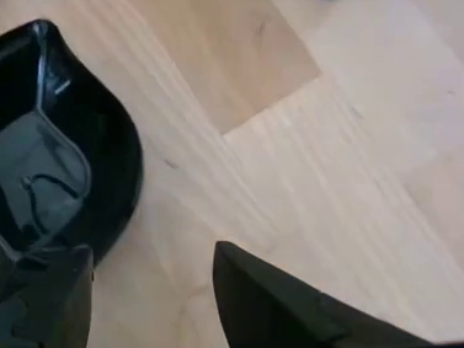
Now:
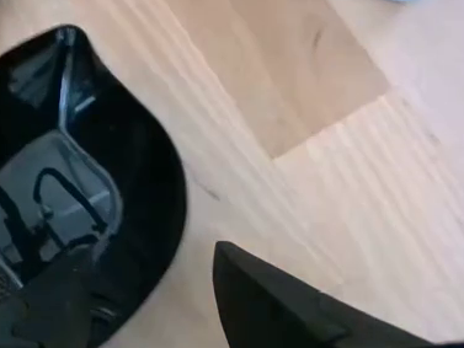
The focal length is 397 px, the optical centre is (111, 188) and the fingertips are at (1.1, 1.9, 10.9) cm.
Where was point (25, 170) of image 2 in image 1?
[8, 144]
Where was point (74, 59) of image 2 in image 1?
[48, 49]
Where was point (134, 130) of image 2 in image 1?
[100, 112]
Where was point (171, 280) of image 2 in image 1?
[130, 237]
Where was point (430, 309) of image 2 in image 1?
[354, 259]
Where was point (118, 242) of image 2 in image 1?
[87, 206]
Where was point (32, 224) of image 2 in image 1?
[13, 194]
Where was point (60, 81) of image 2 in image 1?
[37, 68]
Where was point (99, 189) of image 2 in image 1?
[71, 163]
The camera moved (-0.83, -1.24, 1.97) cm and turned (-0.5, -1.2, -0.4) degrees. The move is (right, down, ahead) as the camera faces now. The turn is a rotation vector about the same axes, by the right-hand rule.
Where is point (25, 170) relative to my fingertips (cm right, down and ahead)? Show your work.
In image 1: (8, 144)
Lens distortion: small
With the camera's turn undone = (8, 144) rotated by (0.5, 1.2, 0.4) degrees = (17, 140)
Parallax in y = 140 − 170 = -30 px
Pixels from centre = 140 − 188 = -48 px
Depth = (focal length × move down − pixels from centre × move ahead) / parallax = (397 × (-1.24) − (-48) × 1.97) / (-30) = (-492.28 − (-94.56)) / (-30) = -397.72 / (-30) = 13.3 cm
Right of the camera = (x − centre x) × depth / focal length = (25 − 111) × 13.3 / 397 = -2.9 cm
Down from the camera = (y − centre y) × depth / focal length = (170 − 188) × 13.3 / 397 = -0.6 cm
Offset = (right, down, depth) − fingertips = (-2.9, -0.6, 13.3) − (1.1, 1.9, 10.9) = (-4.0, -2.5, 2.4) cm
Is that point where the fingertips would close? no
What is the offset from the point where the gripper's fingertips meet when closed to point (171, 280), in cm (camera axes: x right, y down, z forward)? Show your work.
In image 1: (130, 237)
Lens distortion: small
With the camera's turn undone = (130, 237) rotated by (0.5, 1.2, 0.4) degrees = (138, 234)
Parallax in y = 234 − 280 = -46 px
Pixels from centre = 234 − 188 = 46 px
Depth = (focal length × move down − pixels from centre × move ahead) / parallax = (397 × (-1.24) − 46 × 1.97) / (-46) = (-492.28 − 90.62) / (-46) = -582.9 / (-46) = 12.7 cm
Right of the camera = (x − centre x) × depth / focal length = (171 − 111) × 12.7 / 397 = 1.9 cm
Down from the camera = (y − centre y) × depth / focal length = (280 − 188) × 12.7 / 397 = 2.9 cm
Offset = (right, down, depth) − fingertips = (1.9, 2.9, 12.7) − (1.1, 1.9, 10.9) = (0.8, 1.0, 1.8) cm
Is that point where the fingertips would close? maybe
